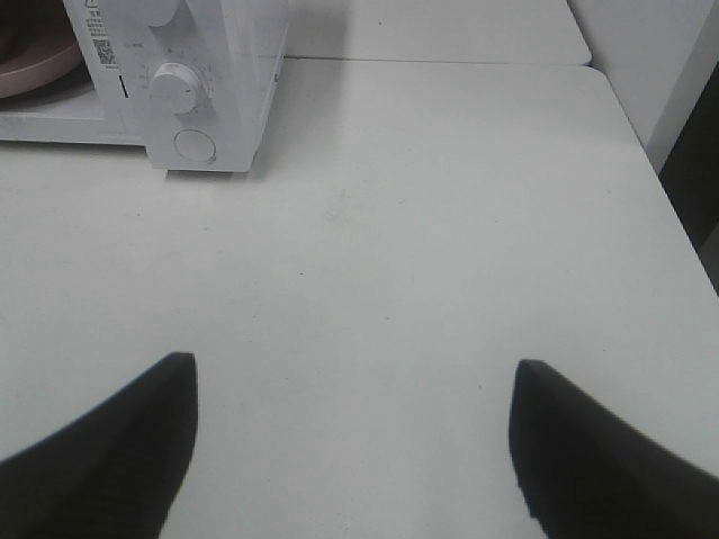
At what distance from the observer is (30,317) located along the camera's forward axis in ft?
1.433

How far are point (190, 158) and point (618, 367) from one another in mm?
395

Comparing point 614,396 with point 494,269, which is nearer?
point 614,396

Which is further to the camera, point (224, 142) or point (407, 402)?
point (224, 142)

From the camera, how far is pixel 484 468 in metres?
0.364

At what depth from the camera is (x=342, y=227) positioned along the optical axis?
0.499 meters

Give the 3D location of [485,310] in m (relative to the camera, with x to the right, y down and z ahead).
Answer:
(0.099, 0.032, 0.443)

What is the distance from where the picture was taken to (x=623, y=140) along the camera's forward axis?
1.915 ft

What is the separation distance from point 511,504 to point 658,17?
486 mm

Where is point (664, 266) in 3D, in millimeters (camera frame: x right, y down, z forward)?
(254, -3, 473)

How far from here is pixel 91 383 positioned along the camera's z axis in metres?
0.401

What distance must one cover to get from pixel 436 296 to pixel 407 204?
10.9cm

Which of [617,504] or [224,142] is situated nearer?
[617,504]

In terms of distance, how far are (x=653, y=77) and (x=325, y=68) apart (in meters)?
0.356

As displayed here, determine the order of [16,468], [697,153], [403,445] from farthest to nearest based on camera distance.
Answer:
1. [697,153]
2. [403,445]
3. [16,468]

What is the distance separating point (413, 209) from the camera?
1.692 ft

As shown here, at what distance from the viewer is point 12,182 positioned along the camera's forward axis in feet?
1.757

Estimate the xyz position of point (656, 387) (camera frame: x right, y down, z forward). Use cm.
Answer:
(20.9, 8.3, 40.2)

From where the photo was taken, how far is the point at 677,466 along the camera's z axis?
85 millimetres

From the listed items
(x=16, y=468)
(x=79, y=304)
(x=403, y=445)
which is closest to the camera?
(x=16, y=468)

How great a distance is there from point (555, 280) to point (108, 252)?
37.4 centimetres

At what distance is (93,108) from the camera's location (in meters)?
0.532

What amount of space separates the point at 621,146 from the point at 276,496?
47.2 cm
